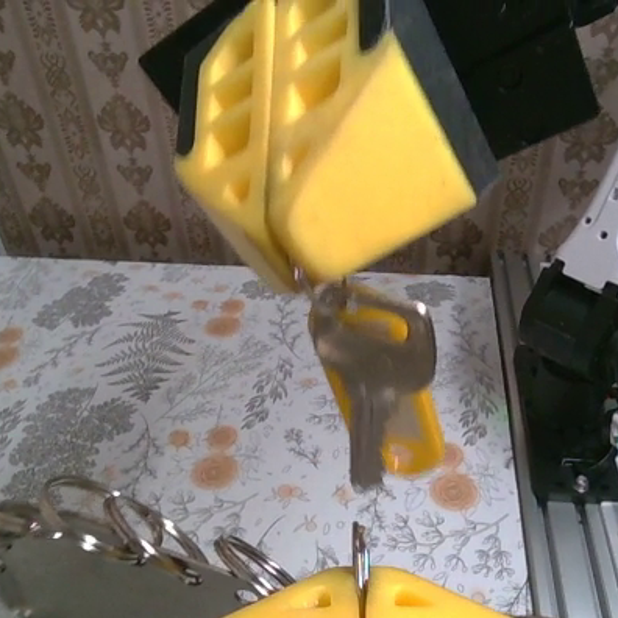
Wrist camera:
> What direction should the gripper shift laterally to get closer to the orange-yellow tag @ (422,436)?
right
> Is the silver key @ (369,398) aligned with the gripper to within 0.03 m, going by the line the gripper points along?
yes
